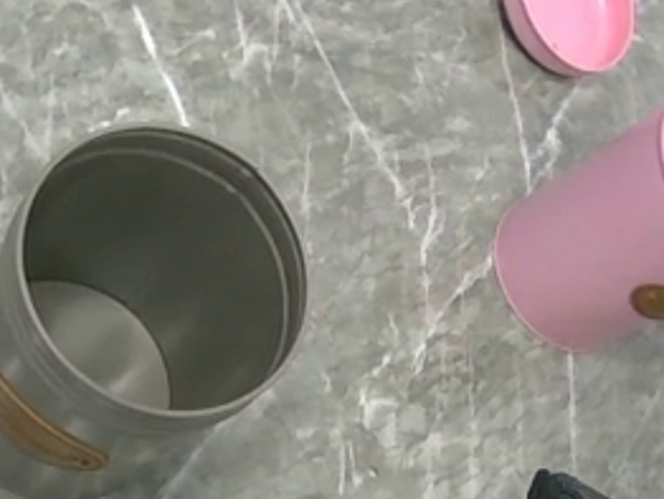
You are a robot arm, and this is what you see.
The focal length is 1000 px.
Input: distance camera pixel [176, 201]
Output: 38.4 cm.
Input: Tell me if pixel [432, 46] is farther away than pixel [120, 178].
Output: Yes.
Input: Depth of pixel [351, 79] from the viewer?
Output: 61.7 cm.
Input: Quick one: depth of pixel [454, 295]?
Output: 59.1 cm.
